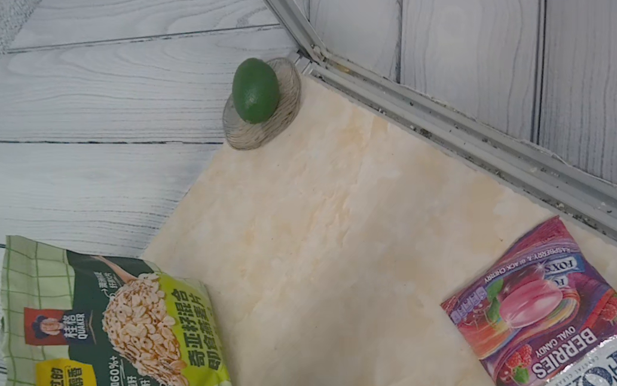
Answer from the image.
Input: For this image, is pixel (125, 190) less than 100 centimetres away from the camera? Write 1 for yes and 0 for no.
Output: 1
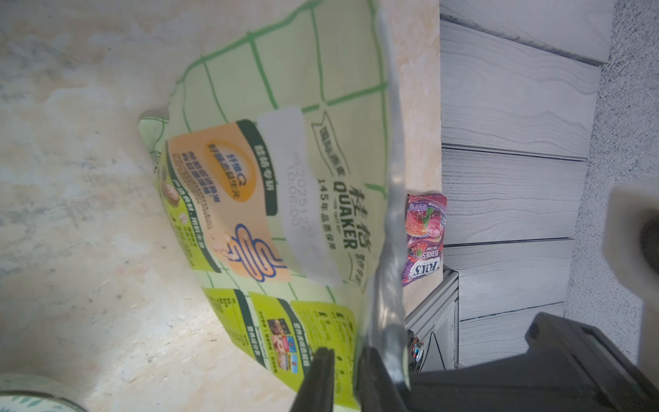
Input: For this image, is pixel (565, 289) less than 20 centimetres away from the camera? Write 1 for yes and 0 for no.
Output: 0
